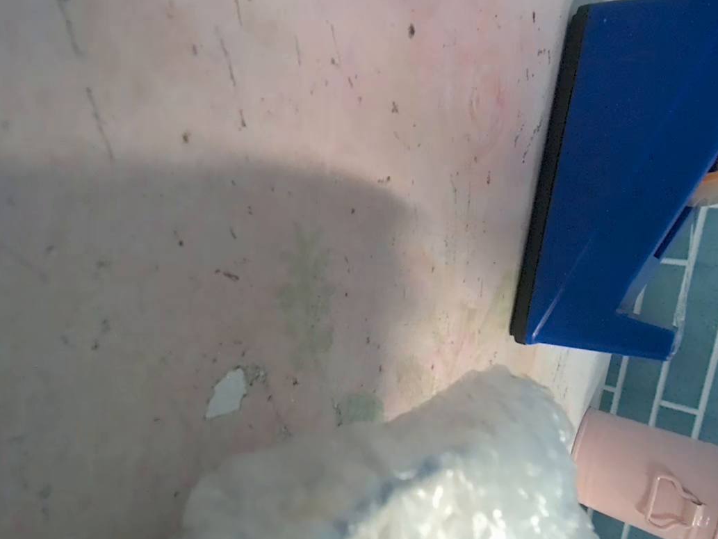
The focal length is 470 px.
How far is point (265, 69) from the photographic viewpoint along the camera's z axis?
0.097 m

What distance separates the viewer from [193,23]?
3.27 inches

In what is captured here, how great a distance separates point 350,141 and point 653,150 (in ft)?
0.518

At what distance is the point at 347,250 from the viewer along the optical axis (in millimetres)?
127

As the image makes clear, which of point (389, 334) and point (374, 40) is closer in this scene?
point (374, 40)

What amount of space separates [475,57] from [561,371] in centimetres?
25.4

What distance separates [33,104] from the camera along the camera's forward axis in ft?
0.215

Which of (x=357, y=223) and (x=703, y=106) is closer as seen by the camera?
(x=357, y=223)

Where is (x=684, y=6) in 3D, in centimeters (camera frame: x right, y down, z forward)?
(13.4, -10.1, 21.2)

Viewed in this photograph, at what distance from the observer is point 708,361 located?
558 millimetres

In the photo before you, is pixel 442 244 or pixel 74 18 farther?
pixel 442 244

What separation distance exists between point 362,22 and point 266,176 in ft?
0.150

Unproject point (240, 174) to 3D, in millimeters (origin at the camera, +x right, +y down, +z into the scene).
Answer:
(-24, -18, 96)

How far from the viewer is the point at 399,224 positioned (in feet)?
0.476

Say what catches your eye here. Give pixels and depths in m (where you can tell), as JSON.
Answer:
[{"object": "bowl", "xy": [358, 505]}, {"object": "blue tape dispenser", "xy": [636, 167], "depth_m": 0.215}, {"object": "pink cup", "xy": [651, 485], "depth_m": 0.413}]

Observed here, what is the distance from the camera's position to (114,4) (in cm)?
7.3

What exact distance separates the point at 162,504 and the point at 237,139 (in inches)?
2.79

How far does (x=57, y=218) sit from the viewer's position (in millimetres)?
70
